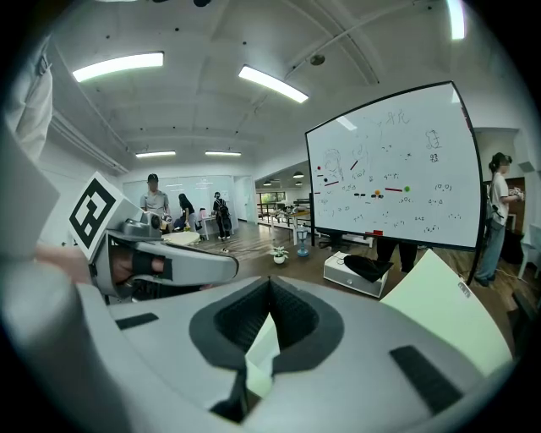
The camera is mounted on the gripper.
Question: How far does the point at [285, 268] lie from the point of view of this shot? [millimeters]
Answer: 645 millimeters

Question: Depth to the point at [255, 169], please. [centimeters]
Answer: 584.0 centimeters

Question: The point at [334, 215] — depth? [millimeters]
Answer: 956 millimeters

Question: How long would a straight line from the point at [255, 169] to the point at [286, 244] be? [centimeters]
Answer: 409.0 centimeters

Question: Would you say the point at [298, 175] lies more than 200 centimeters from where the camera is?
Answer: Yes

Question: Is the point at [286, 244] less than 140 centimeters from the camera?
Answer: No

